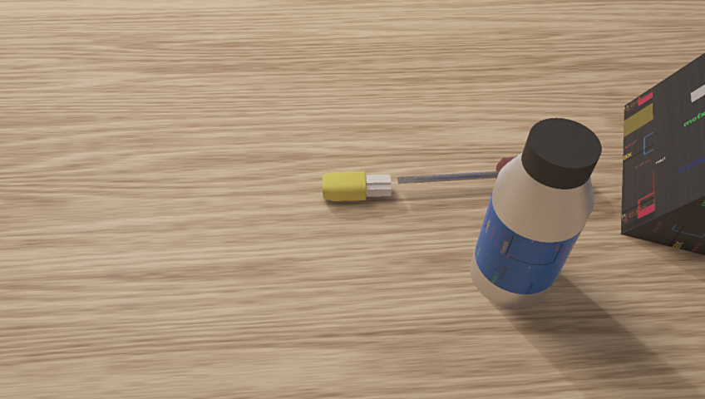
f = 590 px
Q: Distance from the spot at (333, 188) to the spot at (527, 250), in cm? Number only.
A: 12
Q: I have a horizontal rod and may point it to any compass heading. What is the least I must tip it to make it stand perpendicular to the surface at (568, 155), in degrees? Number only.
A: 90
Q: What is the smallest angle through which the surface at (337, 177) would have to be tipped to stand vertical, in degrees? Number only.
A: 88
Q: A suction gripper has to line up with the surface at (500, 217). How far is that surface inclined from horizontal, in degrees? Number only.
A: 89
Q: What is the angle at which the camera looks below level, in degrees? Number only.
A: 50
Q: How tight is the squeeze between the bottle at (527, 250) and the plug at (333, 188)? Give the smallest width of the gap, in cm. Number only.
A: 6
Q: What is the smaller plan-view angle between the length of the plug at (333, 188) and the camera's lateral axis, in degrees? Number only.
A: 3
